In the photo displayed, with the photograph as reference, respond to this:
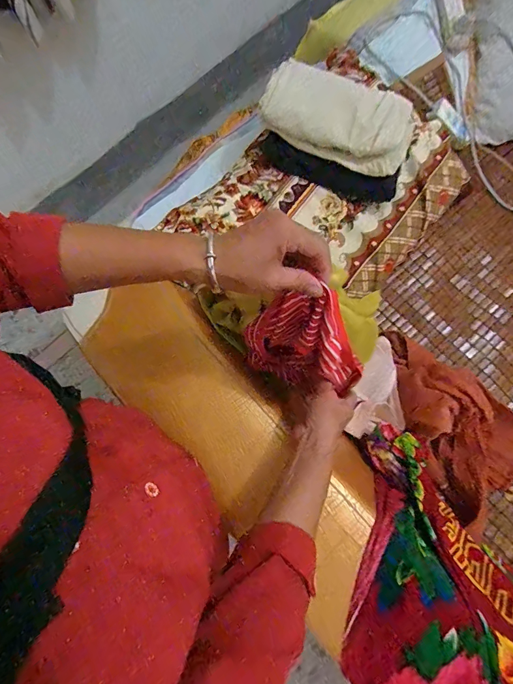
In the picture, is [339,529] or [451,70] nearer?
[339,529]

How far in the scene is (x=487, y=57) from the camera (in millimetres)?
922

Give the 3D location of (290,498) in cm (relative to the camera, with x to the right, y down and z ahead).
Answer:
(3.4, 16.0, 37.9)

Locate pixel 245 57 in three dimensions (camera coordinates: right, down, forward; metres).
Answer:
(-0.044, -1.159, 1.512)

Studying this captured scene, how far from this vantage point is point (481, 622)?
0.445 meters

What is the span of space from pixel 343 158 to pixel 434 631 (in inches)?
28.16

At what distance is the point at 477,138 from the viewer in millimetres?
972

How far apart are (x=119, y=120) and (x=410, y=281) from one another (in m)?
1.193

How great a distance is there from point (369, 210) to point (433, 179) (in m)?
0.162

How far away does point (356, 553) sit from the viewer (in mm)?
459

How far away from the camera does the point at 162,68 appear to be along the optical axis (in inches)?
51.39

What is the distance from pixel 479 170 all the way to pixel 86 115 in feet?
4.080

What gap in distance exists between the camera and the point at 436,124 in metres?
0.833

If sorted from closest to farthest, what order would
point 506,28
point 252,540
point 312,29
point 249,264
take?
point 249,264, point 252,540, point 506,28, point 312,29

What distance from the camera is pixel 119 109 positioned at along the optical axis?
4.330 feet

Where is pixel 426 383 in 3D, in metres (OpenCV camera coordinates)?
(0.332, 0.081, 0.723)

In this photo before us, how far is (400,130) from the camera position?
0.652 m

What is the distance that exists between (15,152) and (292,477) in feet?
4.573

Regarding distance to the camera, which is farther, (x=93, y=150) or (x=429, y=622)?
(x=93, y=150)

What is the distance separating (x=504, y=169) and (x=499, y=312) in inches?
16.04

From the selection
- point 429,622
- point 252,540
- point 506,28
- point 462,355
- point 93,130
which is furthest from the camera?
point 93,130

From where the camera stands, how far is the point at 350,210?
0.737 metres

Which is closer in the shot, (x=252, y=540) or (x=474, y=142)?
(x=252, y=540)
